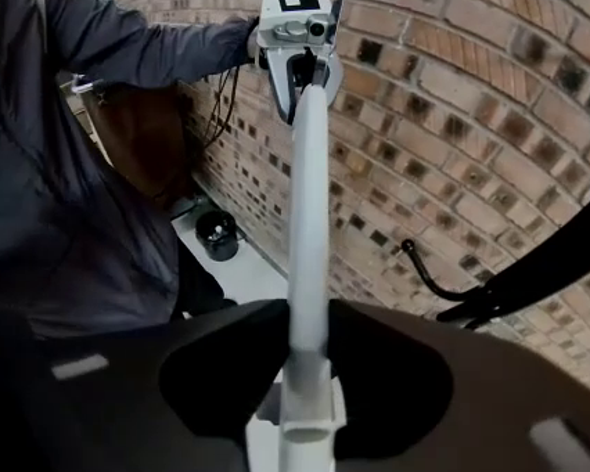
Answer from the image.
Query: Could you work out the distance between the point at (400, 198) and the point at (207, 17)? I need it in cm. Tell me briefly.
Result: My estimate is 95 centimeters.
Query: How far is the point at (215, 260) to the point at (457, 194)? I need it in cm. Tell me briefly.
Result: ~133 centimeters
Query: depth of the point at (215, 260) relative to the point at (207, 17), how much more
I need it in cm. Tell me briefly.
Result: Depth difference is 85 centimeters.
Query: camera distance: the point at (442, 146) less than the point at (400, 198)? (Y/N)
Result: Y.
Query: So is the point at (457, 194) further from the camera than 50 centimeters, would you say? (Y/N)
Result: N.
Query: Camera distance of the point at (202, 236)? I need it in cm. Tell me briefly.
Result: 117 centimeters or so.
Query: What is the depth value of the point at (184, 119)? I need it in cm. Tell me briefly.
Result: Somewhere near 111 centimeters.
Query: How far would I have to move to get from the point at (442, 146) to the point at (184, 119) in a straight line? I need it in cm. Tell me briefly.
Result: Straight line: 137 centimeters.
